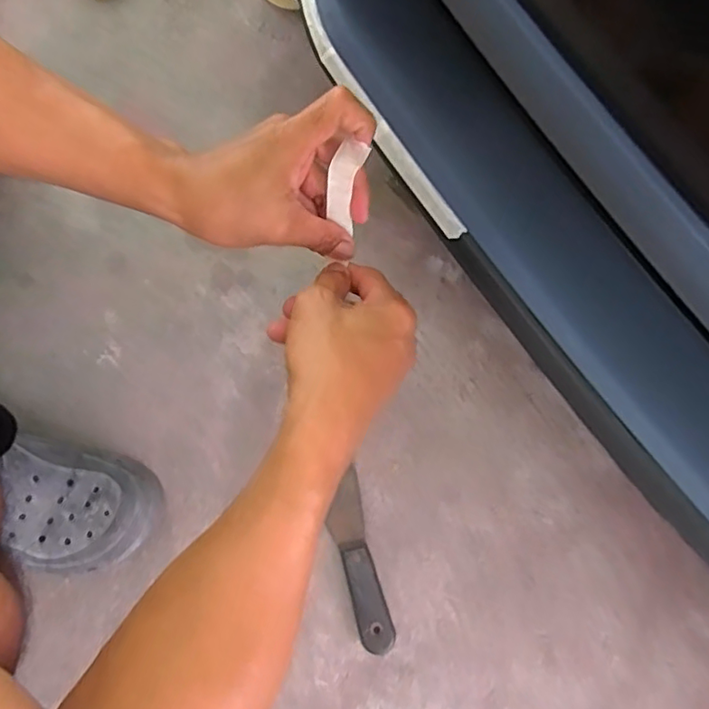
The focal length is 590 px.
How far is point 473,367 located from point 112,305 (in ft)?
1.31

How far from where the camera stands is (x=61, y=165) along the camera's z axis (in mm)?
336

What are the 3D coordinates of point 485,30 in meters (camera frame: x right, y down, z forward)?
(0.068, -0.171, 0.304)

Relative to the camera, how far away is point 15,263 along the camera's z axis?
2.056 feet

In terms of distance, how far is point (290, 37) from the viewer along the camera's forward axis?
27.53 inches

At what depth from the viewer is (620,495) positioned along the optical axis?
63.5 cm

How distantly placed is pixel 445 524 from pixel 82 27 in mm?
732

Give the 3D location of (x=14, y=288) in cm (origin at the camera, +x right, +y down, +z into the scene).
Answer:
(-37.6, -7.4, 62.2)

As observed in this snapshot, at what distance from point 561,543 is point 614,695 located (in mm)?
142

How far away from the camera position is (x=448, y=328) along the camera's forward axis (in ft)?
2.14

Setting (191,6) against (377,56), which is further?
(191,6)

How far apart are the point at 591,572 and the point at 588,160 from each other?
1.515ft

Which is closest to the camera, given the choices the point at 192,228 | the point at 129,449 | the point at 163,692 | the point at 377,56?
the point at 163,692

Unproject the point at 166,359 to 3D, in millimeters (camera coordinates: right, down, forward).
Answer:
(-202, 4, 621)

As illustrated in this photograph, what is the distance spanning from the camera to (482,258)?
17.85 inches

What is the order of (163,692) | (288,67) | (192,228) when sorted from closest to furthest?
1. (163,692)
2. (192,228)
3. (288,67)

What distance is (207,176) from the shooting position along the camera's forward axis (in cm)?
35.1

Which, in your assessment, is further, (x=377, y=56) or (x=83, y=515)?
(x=83, y=515)

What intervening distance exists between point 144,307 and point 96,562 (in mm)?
259

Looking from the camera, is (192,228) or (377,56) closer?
(192,228)

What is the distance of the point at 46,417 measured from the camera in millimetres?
596

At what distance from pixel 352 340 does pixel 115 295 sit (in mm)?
398

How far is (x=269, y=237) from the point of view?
370mm
